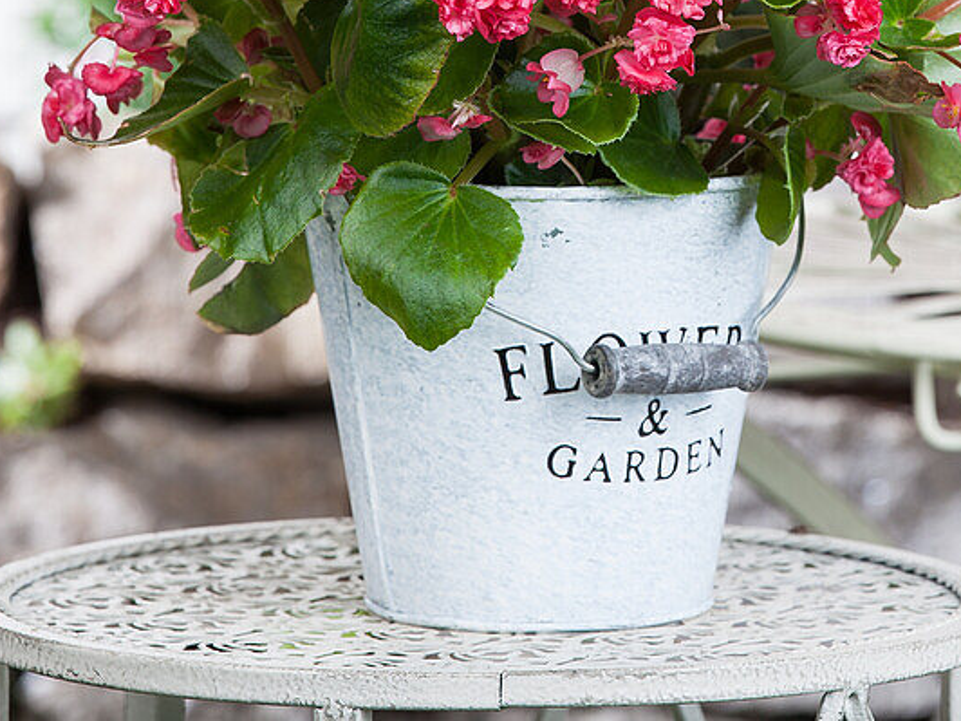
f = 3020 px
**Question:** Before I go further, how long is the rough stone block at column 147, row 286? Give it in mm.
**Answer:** 238 mm.

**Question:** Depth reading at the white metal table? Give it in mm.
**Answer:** 1000 mm.

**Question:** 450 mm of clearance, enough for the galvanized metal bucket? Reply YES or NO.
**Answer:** YES.

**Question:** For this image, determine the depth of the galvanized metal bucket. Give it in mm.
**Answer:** 1056 mm.

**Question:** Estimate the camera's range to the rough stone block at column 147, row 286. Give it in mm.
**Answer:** 2036 mm.

